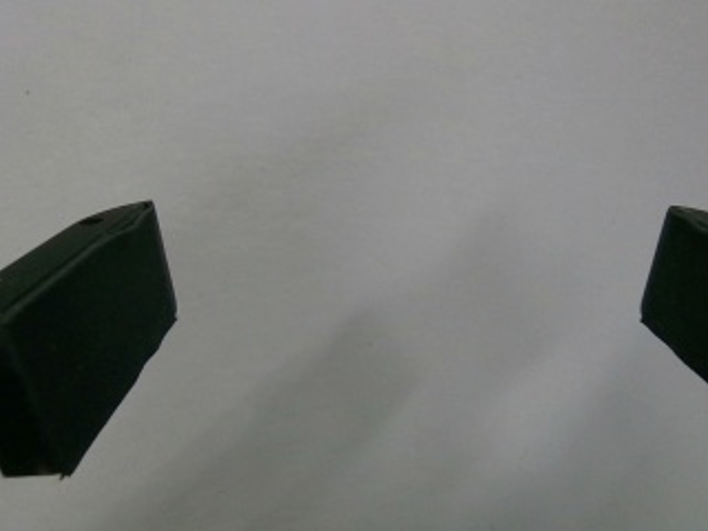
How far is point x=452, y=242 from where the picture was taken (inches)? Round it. 6in.
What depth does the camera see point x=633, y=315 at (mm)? 148mm.
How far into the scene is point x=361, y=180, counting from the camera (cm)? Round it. 17cm.
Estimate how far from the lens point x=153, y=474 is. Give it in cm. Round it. 14cm.
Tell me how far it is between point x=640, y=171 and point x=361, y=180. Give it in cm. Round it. 10cm.
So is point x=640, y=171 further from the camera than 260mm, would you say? No.
